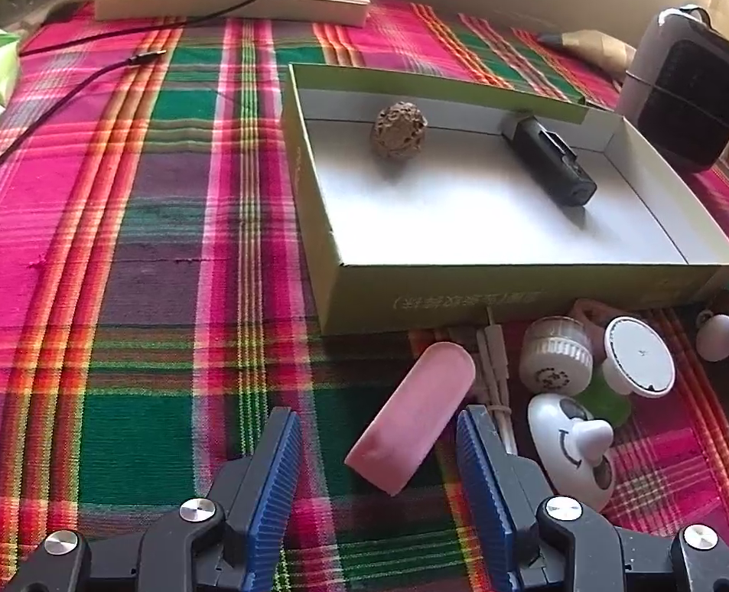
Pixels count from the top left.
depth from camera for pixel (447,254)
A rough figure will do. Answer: approximately 20 cm
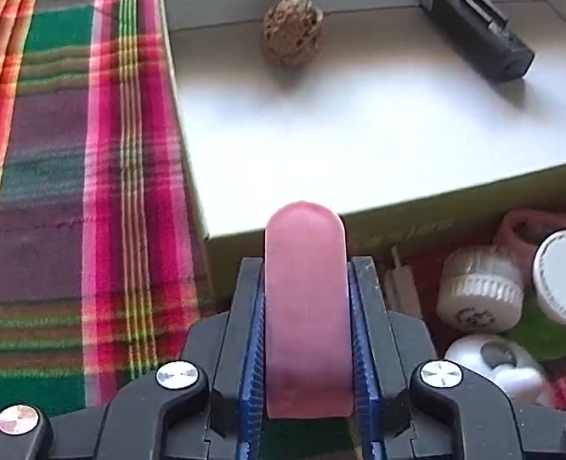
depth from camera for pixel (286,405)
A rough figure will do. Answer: approximately 10 cm
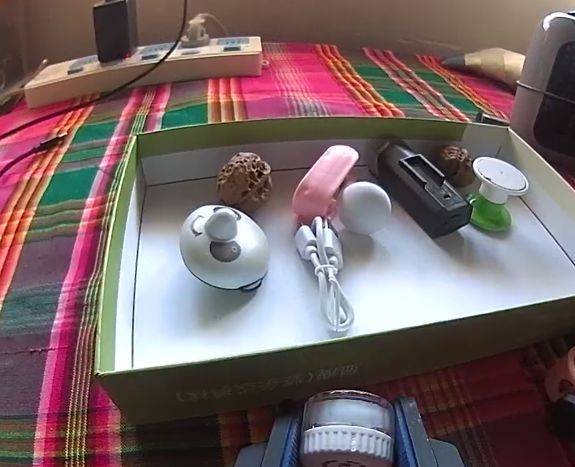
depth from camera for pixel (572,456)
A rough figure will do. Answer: approximately 11 cm
